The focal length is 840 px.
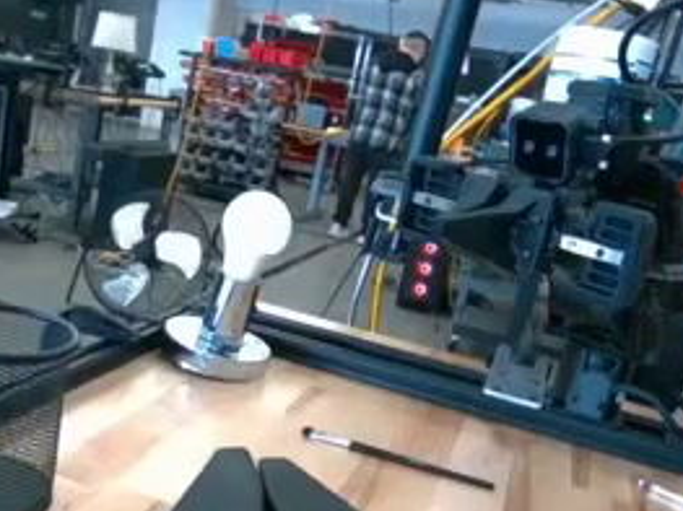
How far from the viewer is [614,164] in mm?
562

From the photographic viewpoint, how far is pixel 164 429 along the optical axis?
0.425 metres

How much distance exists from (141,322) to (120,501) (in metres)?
0.207

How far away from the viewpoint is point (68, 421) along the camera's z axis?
410mm

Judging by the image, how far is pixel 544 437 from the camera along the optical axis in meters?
0.532

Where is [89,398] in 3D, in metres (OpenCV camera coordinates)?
(-0.137, 0.077, 0.439)

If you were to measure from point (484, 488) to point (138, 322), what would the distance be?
245 mm

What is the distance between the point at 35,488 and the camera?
34.2cm

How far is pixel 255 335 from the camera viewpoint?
587 millimetres

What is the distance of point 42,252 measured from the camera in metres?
2.953

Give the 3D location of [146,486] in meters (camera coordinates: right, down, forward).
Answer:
(-0.090, 0.107, 0.375)

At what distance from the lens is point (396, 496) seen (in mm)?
417

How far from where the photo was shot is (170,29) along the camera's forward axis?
13.000 ft

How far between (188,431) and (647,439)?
0.942 ft

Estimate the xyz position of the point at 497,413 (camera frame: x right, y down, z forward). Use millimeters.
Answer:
(96, 101, 548)
